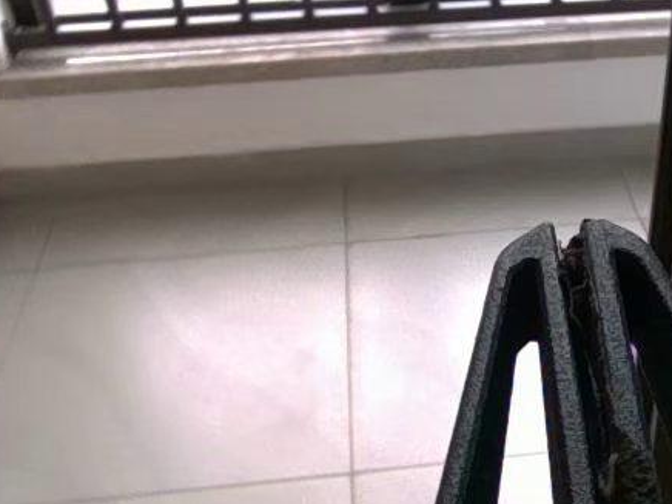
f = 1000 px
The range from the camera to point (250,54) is 2.11 m.
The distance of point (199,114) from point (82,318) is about 0.50 m.
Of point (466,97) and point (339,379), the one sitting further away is point (466,97).
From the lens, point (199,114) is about 2.17 m away.
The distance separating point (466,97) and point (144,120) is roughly 0.68 m.
